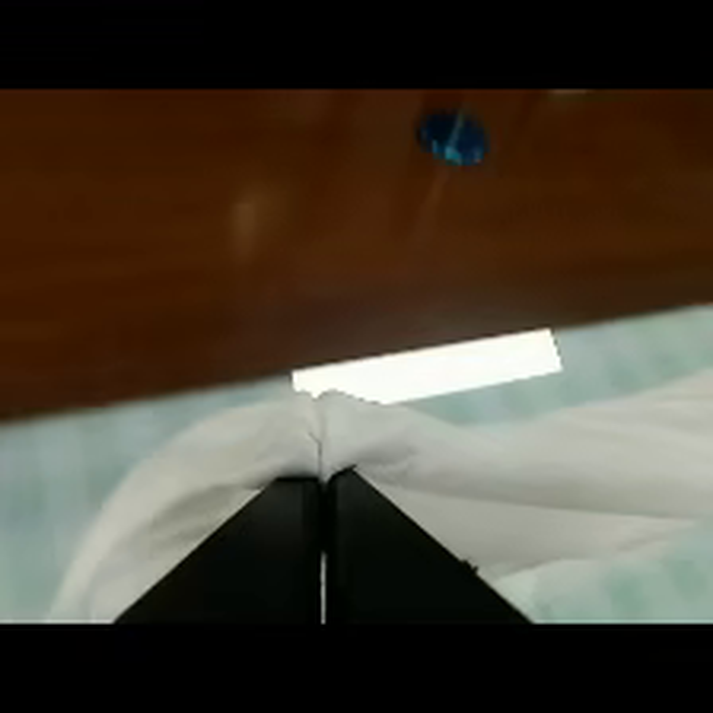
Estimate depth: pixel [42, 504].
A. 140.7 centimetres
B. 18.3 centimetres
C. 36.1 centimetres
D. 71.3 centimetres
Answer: D. 71.3 centimetres
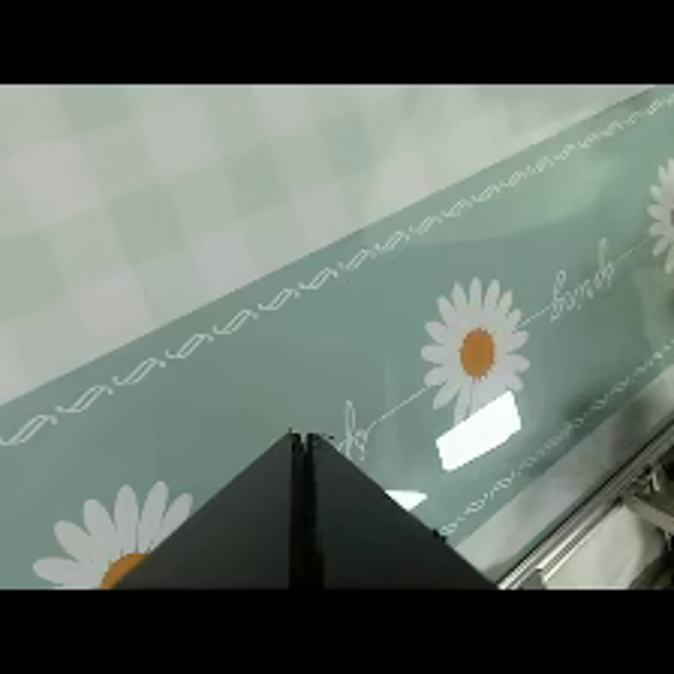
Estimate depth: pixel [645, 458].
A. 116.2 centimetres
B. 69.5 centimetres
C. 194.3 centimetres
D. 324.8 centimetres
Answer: B. 69.5 centimetres
